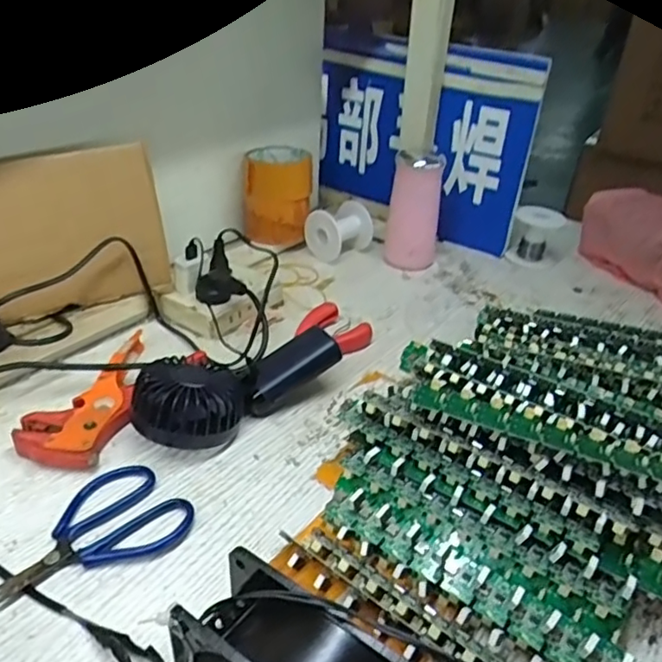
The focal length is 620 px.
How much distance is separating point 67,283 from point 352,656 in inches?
17.73

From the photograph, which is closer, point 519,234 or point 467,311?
point 467,311

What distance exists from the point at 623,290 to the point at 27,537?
0.648 metres

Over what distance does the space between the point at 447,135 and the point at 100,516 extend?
0.594 metres

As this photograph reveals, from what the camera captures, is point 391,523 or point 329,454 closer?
point 391,523

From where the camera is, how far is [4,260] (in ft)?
1.786

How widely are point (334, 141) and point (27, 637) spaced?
71.5cm

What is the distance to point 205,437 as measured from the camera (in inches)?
18.48

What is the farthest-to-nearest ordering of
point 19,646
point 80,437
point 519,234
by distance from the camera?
point 519,234
point 80,437
point 19,646

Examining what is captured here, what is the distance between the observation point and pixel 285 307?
0.671 meters

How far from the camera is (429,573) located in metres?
0.383

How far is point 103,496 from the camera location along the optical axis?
1.445 feet

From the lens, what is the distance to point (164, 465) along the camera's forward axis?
18.55 inches

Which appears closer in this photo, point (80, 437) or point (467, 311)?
point (80, 437)

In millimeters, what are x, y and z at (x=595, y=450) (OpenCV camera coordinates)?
(168, 76, 392)

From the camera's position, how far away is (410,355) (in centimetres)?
57.4

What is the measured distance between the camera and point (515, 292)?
2.350 ft

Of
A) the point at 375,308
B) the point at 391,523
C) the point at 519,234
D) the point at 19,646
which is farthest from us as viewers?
the point at 519,234

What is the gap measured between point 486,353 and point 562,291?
289 mm

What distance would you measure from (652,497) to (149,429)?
1.138 ft

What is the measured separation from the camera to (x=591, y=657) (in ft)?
1.107

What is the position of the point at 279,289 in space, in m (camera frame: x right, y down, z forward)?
(-0.057, -0.047, 0.690)

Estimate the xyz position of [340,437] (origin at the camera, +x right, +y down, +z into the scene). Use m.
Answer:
(0.007, 0.087, 0.504)
